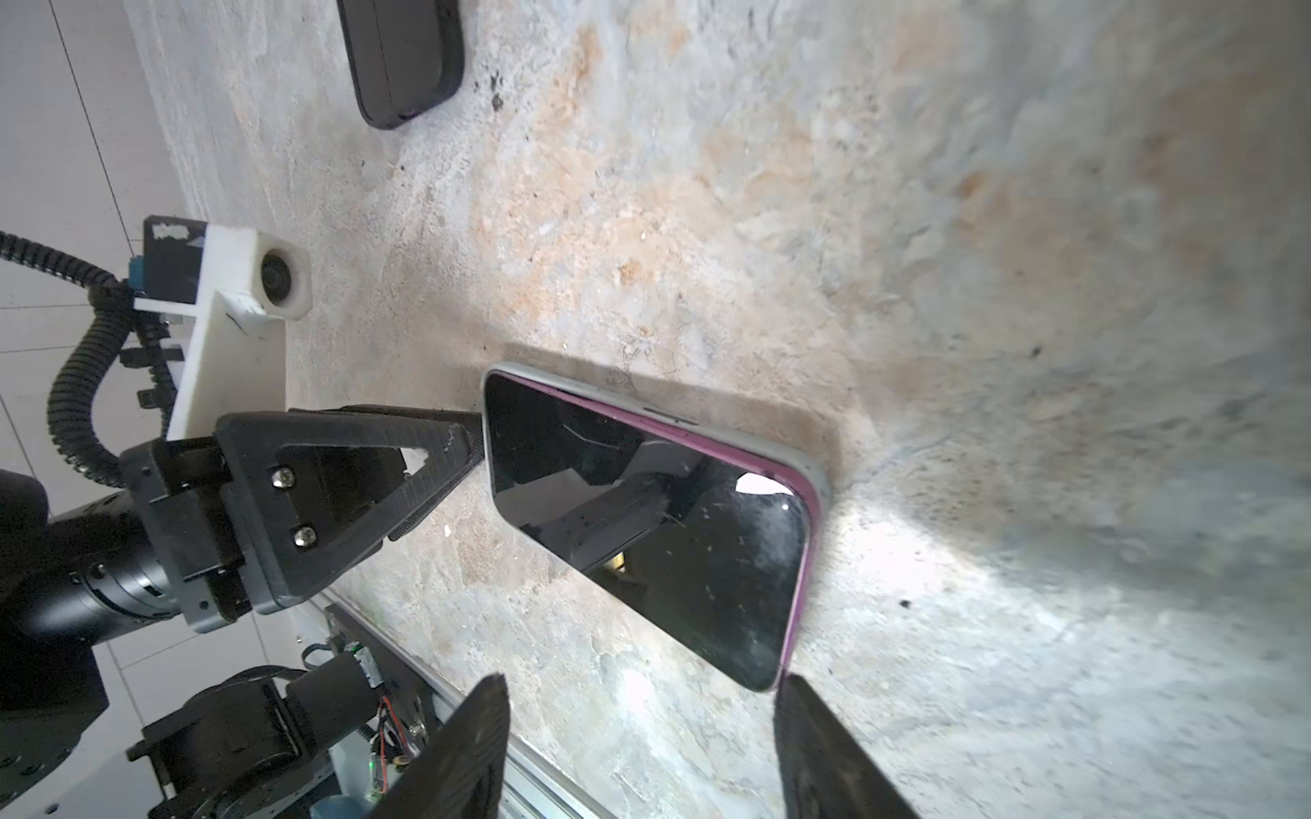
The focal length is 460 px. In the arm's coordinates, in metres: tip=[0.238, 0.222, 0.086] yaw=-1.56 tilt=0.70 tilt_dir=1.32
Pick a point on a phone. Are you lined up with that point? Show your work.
Phone: pixel (680, 510)
Going straight down, the gripper lands at: (743, 581)
Gap right in the image: about -0.022 m
Gap up in the image: about 0.015 m
Image right, in the arm's axes = (cos(yaw), sin(yaw)) = (cos(-1.56), sin(-1.56)) = (0.011, -1.000)
Image up, in the arm's axes = (-sin(yaw), cos(yaw)) = (1.000, 0.011)
Move = gap right * image right + gap up * image up = -0.022 * (0.011, -1.000) + 0.015 * (1.000, 0.011) = (0.015, 0.022) m
Target = tip + move = (0.238, 0.222) + (0.015, 0.022) = (0.253, 0.244) m
Distance to move = sqrt(0.015^2 + 0.022^2) = 0.027 m
Lined up (within 0.02 m)? 0.027 >= 0.02, so no
